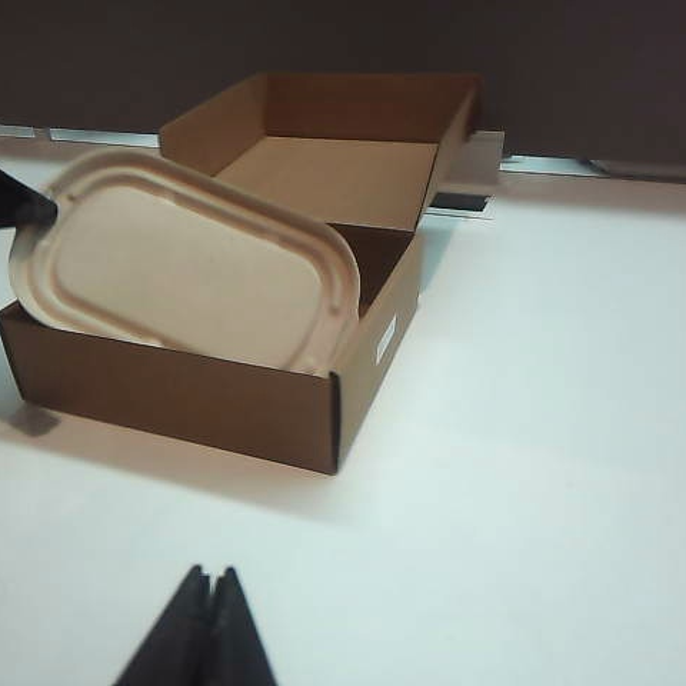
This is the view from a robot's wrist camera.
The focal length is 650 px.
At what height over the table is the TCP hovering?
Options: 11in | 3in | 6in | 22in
6in
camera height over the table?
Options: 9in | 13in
9in
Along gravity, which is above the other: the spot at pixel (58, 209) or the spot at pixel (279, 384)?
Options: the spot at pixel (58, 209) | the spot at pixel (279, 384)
the spot at pixel (58, 209)
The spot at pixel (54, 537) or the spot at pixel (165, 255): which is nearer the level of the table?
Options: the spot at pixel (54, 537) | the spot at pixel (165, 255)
the spot at pixel (54, 537)
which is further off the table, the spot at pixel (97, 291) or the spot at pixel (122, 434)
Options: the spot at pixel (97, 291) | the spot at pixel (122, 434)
the spot at pixel (97, 291)
